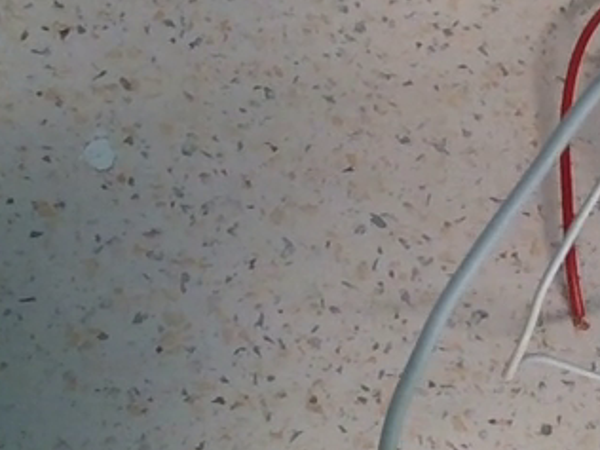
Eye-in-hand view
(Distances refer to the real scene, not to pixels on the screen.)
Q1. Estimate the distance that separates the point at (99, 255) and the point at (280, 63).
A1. roughly 7.1 cm

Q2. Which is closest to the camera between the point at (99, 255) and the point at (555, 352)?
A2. the point at (99, 255)

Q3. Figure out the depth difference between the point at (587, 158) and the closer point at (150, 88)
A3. roughly 3.7 cm

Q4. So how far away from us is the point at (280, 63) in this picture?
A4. roughly 20.4 cm

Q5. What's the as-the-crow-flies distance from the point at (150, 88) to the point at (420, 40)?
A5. roughly 8.1 cm

